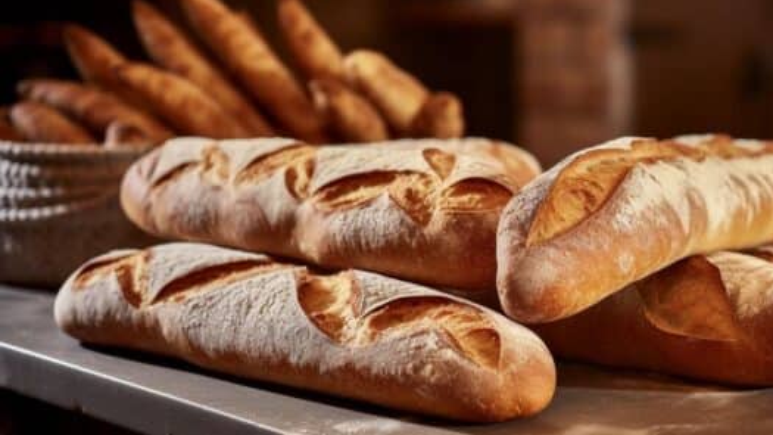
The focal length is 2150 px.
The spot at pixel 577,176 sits one hundred forty-nine centimetres from the camera.
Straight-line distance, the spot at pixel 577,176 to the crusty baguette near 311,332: twenty-one centimetres.
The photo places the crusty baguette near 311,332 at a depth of one hundred forty-six centimetres.
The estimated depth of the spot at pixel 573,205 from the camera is one hundred forty-seven centimetres.
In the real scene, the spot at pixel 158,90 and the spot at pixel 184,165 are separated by twenty-two centimetres, point to point.
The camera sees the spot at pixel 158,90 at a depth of one hundred ninety-one centimetres.
